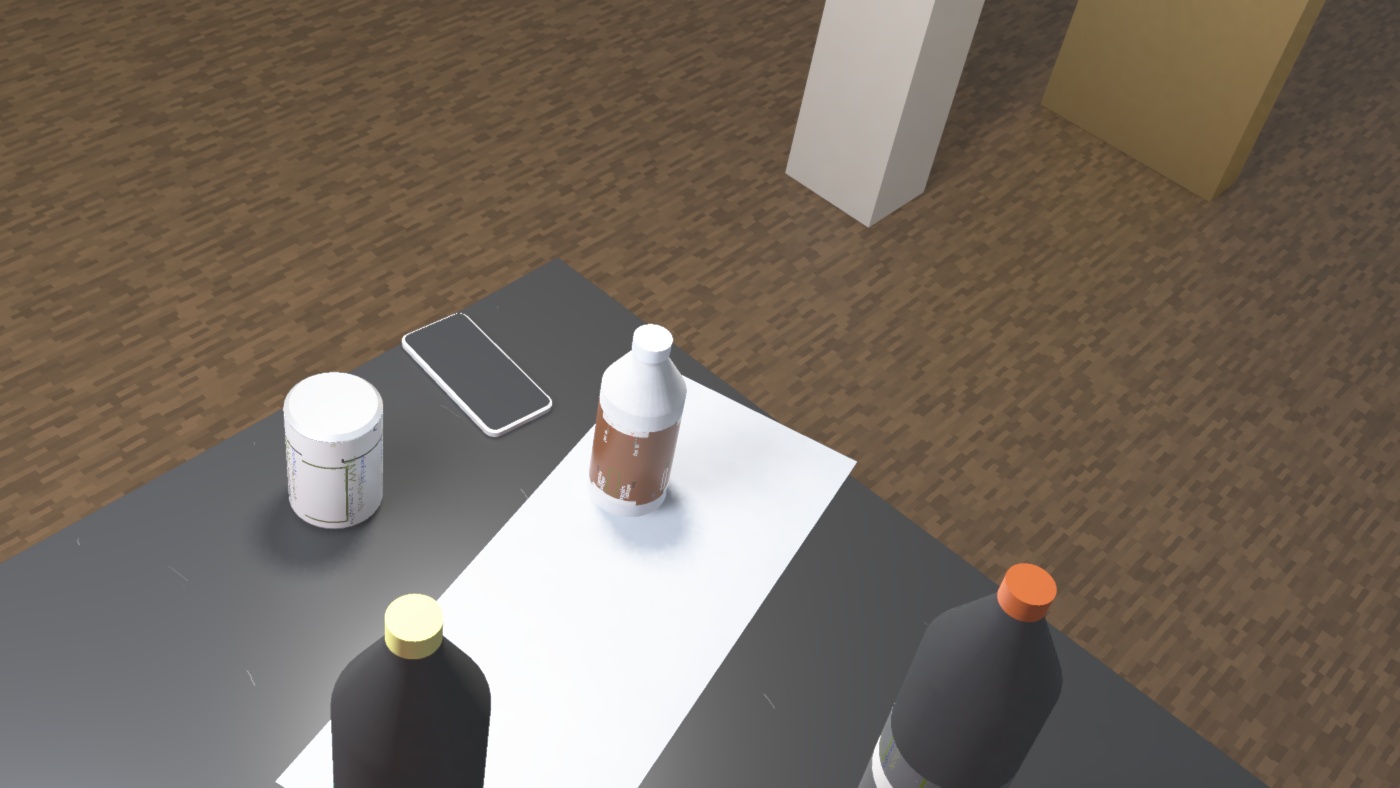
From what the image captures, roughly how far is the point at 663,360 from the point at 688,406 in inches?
7.99

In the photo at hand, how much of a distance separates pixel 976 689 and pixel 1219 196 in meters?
2.197

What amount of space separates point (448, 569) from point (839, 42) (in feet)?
4.973

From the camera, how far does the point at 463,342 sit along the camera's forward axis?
1367 mm

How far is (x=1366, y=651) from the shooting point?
6.892 ft

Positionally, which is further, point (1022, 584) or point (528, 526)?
point (528, 526)

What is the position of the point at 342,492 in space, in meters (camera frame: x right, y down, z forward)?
(-0.278, 0.077, 1.172)

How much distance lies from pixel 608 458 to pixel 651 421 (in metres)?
0.062

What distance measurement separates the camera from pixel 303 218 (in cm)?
240.7

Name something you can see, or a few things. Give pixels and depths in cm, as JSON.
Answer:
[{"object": "phone", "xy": [477, 374], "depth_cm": 134.1}, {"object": "can", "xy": [334, 449], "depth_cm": 113.6}]

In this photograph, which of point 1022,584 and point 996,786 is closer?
point 1022,584

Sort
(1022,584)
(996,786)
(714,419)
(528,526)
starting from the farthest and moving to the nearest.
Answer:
(714,419)
(528,526)
(996,786)
(1022,584)

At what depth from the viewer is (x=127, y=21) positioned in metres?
2.714

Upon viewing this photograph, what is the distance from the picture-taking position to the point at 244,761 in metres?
1.052

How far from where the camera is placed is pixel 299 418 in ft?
3.728

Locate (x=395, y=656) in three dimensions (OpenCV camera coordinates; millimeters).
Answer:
(-158, 136, 784)

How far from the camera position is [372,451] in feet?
3.819

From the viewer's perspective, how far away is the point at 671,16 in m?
3.006
